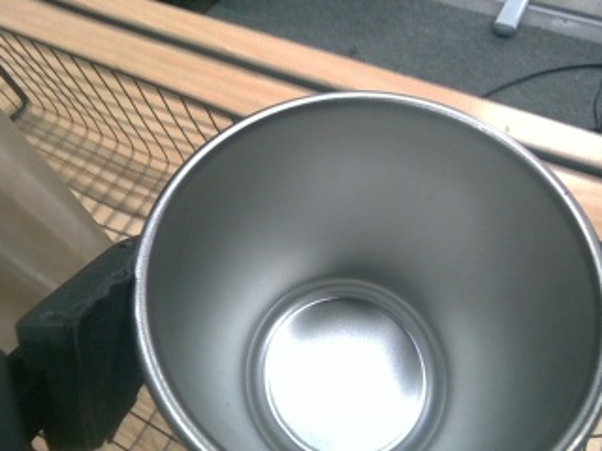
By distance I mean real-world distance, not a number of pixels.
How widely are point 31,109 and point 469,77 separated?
1.213 meters

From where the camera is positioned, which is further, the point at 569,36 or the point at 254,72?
the point at 569,36

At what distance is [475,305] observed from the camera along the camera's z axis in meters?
0.092

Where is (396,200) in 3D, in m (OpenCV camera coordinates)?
(0.023, -0.006, 0.096)

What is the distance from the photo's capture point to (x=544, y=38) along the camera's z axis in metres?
1.278

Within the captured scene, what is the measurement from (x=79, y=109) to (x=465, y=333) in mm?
295

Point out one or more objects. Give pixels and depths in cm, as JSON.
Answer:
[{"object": "shiny steel cup", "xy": [375, 282], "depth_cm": 11.4}]

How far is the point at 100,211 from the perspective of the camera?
0.811 ft

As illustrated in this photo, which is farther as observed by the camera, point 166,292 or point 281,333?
point 281,333

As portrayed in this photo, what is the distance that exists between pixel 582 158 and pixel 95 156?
0.309 meters

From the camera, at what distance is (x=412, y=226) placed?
97mm

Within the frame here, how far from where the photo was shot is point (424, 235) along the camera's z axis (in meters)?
0.097

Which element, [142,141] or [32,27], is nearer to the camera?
[142,141]

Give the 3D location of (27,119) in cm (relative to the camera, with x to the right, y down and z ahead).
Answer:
(-18.9, -7.4, 29.1)

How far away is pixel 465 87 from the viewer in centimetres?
119.5

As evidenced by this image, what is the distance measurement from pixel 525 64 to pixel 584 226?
1.412 metres

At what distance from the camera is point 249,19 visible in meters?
1.424

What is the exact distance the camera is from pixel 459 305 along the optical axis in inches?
3.75
